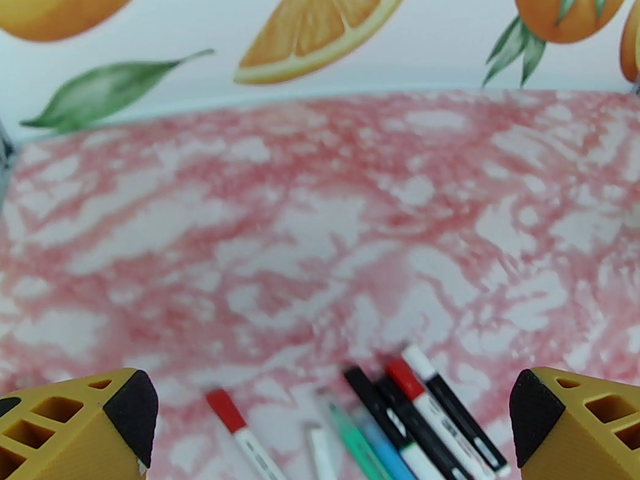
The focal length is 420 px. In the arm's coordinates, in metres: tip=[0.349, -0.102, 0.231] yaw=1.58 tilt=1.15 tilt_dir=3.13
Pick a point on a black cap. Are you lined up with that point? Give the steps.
Black cap: at (361, 388)
Spot straight below the gripper: (296, 444)
Offset right in the image ~ 0.049 m
Offset up in the image ~ 0.045 m
Image right, in the arm's axes = (cos(yaw), sin(yaw)) = (cos(1.58), sin(1.58)) = (-0.009, 1.000)
Image up, in the arm's axes = (-sin(yaw), cos(yaw)) = (-1.000, -0.009)
Move = offset right * image right + offset up * image up = 0.049 * (-0.009, 1.000) + 0.045 * (-1.000, -0.009) = (-0.045, 0.049) m
Goal = tip + move = (0.349, -0.102) + (-0.045, 0.049) = (0.304, -0.053) m
Distance to move = sqrt((-0.045)**2 + 0.049**2) = 0.067 m
Lined up (within 0.02 m)? 0.067 >= 0.02, so no
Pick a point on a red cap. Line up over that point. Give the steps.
Red cap: at (225, 410)
Spot straight below the gripper: (296, 444)
Offset right in the image ~ -0.055 m
Offset up in the image ~ 0.024 m
Image right, in the arm's axes = (cos(yaw), sin(yaw)) = (cos(1.58), sin(1.58)) = (-0.009, 1.000)
Image up, in the arm's axes = (-sin(yaw), cos(yaw)) = (-1.000, -0.009)
Move = offset right * image right + offset up * image up = -0.055 * (-0.009, 1.000) + 0.024 * (-1.000, -0.009) = (-0.024, -0.055) m
Goal = tip + move = (0.349, -0.102) + (-0.024, -0.055) = (0.325, -0.157) m
Distance to move = sqrt((-0.024)**2 + (-0.055)**2) = 0.060 m
Lined up to begin with (within 0.02 m)? 0.060 >= 0.02, so no
